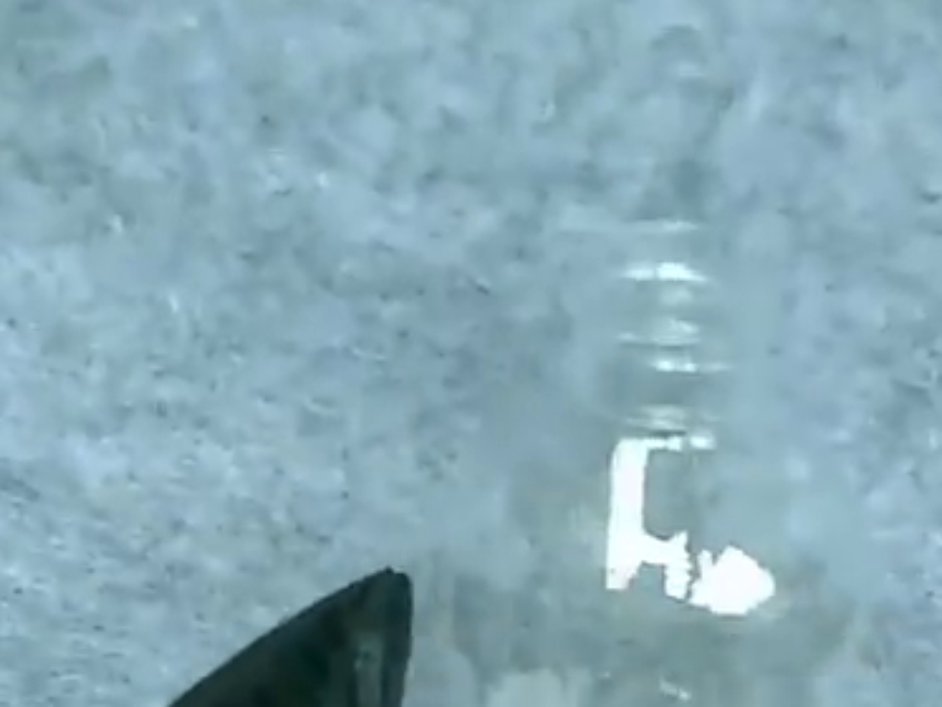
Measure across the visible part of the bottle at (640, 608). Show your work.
Real size ≈ 5.1 cm
Edge pixels: (448, 608), (854, 608)
Size in pixels = 854 - 448 = 406 px
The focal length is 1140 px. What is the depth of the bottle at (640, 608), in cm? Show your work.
Depth = focal length · real size / size in pixels = 1140 · 5.1 / 406 = 14.3 cm
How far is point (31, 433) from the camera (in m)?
0.142
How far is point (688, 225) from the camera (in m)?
0.119
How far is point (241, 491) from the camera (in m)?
0.142
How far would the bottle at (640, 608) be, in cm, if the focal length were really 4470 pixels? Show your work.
Depth = focal length · real size / size in pixels = 4470 · 5.1 / 406 = 56.2 cm
